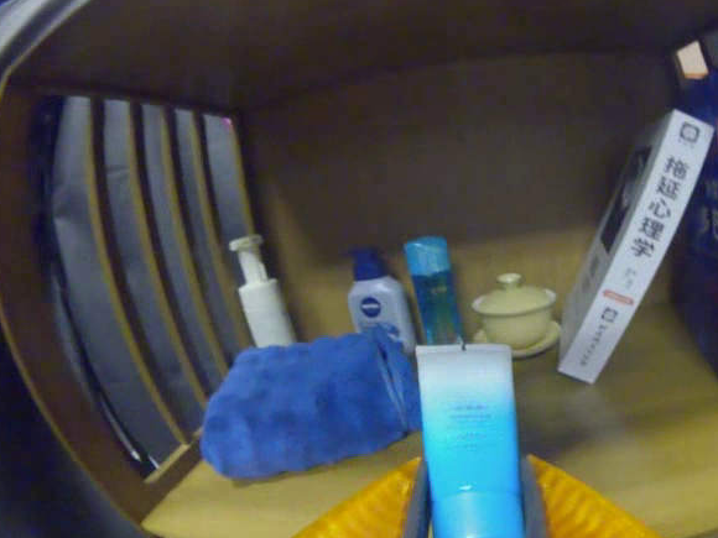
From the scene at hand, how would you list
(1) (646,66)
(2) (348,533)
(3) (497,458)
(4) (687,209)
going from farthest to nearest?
(1) (646,66)
(4) (687,209)
(3) (497,458)
(2) (348,533)

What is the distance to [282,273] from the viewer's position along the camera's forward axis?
50.0 centimetres

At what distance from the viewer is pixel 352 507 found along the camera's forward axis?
10.1 cm

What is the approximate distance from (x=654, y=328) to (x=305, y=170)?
1.439 ft

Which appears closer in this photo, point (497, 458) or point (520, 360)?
point (497, 458)

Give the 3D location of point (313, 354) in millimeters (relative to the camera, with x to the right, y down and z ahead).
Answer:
(-39, 77, 322)

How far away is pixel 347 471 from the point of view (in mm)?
246

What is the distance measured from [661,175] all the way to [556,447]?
22.8 cm

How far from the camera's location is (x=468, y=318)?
44.0 centimetres

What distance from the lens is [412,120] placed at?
0.426 meters

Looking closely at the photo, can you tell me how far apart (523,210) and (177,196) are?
1.166ft

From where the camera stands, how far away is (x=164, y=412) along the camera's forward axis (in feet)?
0.935

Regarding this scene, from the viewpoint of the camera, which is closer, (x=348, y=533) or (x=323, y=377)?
(x=348, y=533)

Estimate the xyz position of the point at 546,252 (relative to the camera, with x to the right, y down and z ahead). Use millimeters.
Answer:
(205, -24, 415)

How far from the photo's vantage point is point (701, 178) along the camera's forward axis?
0.234 metres

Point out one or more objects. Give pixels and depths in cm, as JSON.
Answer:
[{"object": "lidded cup", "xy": [515, 312], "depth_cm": 33.8}, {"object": "pump bottle", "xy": [259, 294], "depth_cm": 41.3}, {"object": "rolled blue towel", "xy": [307, 405], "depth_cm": 25.6}, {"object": "wooden countertop", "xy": [701, 443], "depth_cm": 15.7}, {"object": "blue tube", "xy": [469, 447], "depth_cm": 11.9}]

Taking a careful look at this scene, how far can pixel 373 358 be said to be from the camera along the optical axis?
0.931 feet

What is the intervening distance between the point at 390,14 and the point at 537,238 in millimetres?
310
